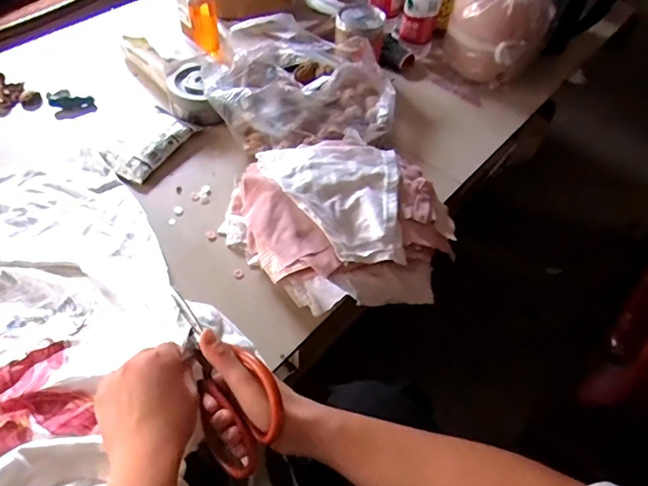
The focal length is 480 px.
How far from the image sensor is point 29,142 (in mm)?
723

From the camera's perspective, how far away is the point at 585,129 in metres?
1.401

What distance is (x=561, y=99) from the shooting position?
1.398 m

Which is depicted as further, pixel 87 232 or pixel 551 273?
pixel 551 273

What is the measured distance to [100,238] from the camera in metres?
0.615

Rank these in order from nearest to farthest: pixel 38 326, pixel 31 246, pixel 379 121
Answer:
pixel 38 326
pixel 31 246
pixel 379 121

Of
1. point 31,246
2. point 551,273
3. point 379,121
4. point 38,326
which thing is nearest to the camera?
point 38,326

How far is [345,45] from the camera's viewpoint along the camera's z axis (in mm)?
788

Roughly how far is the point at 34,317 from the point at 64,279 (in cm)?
5.2

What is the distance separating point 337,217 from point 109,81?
50.7 cm

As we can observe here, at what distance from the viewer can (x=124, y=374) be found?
1.326 feet

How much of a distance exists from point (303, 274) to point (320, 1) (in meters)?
0.633

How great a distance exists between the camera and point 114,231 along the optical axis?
2.037ft

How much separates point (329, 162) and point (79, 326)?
0.357m

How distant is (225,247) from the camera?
2.068 feet

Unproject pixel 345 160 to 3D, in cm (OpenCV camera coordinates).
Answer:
(2.8, -10.9, 63.7)

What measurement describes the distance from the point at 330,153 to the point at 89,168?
1.134ft

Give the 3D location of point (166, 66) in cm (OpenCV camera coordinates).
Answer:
(-25.4, -28.4, 77.5)

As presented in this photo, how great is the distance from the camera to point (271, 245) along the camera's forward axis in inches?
22.92

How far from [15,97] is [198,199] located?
0.368 metres

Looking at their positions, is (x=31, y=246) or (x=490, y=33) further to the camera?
(x=490, y=33)

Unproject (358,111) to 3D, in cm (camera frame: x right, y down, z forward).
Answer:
(5.5, -21.0, 76.4)

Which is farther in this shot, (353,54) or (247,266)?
(353,54)
